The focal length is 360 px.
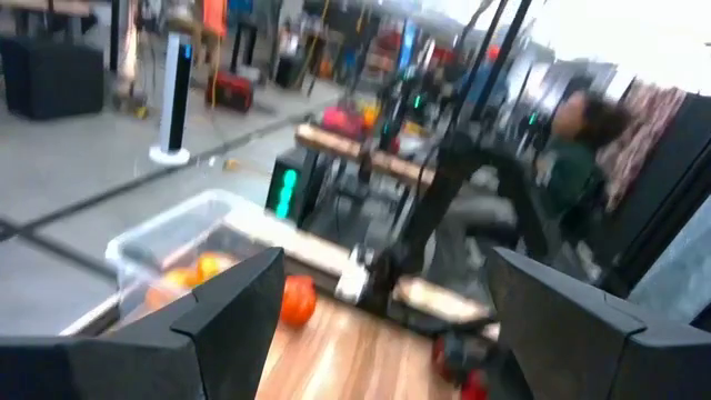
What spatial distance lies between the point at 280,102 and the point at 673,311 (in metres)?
4.942

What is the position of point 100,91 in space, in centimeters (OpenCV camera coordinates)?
(-224.5, -97.3, 310.9)

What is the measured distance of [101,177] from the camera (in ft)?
7.895

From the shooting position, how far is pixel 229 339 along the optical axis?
7.0 cm

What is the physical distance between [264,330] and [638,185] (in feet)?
13.934

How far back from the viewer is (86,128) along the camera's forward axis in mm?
2932

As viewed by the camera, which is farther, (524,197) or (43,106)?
(43,106)

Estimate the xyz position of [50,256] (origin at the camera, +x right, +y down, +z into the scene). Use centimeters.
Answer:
(-146.6, 25.3, 169.8)

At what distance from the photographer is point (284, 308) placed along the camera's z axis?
629 millimetres

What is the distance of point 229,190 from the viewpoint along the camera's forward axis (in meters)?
2.797

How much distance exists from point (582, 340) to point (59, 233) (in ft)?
7.804

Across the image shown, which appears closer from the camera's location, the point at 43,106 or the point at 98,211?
the point at 98,211

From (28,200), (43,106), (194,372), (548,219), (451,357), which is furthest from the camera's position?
(43,106)

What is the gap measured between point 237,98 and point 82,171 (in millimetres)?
2263

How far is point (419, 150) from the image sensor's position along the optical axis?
1.940m

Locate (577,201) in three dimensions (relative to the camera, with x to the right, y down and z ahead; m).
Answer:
(1.179, -0.008, 1.918)

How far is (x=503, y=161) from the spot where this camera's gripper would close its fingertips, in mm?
458

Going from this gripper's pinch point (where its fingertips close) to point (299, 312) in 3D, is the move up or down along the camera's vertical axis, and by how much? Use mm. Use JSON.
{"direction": "down", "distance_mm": 172}

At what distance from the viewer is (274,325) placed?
0.312 feet

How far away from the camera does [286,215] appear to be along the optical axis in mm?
2365

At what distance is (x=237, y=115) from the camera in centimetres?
443.6

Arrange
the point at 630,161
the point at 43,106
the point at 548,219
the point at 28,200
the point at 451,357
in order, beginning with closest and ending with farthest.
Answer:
the point at 548,219 < the point at 451,357 < the point at 28,200 < the point at 43,106 < the point at 630,161

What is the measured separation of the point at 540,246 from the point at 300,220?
76.47 inches

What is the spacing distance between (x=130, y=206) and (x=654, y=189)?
163.33 inches

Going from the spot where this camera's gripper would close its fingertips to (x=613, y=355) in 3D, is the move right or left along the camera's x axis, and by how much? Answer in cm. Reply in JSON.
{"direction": "right", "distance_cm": 3.4}

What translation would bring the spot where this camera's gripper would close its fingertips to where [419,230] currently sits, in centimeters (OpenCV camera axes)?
(10.1, 3.0, 54.0)
